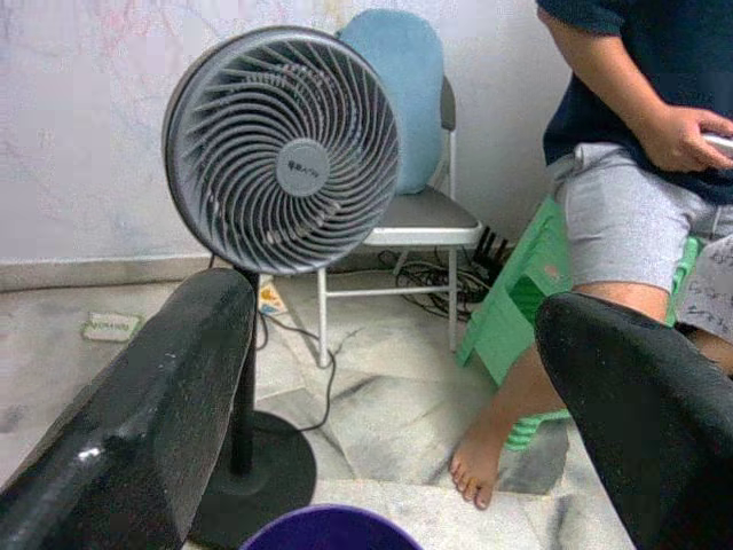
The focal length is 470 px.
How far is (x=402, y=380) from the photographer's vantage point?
1.191 metres

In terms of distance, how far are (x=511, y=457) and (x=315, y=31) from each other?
961 millimetres

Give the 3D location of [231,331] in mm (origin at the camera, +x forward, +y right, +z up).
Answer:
(85, -25, -10)

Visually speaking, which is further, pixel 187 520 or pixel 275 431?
pixel 275 431

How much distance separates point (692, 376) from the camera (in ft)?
0.211

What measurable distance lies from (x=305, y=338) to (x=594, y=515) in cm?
78.0

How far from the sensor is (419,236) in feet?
3.536

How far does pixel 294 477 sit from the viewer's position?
2.925 feet

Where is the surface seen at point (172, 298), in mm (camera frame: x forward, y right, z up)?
(83, -35, -4)

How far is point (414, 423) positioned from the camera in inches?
42.70

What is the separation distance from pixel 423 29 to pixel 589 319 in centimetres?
125.4

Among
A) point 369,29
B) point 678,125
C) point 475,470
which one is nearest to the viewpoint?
point 678,125

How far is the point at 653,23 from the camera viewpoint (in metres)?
0.740

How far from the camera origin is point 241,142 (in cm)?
46.2

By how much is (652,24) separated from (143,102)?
1.054 metres

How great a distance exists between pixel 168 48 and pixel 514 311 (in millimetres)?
1006

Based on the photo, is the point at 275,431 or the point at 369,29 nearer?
the point at 275,431

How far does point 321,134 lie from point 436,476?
77.2 cm

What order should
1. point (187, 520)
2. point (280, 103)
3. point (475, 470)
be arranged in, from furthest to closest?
point (475, 470) → point (280, 103) → point (187, 520)

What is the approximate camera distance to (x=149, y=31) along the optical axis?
1032 millimetres

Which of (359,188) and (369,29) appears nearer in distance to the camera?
(359,188)

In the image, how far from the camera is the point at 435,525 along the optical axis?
2.920 feet

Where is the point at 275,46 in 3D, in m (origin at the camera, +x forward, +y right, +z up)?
(0.442, -0.090, 0.220)
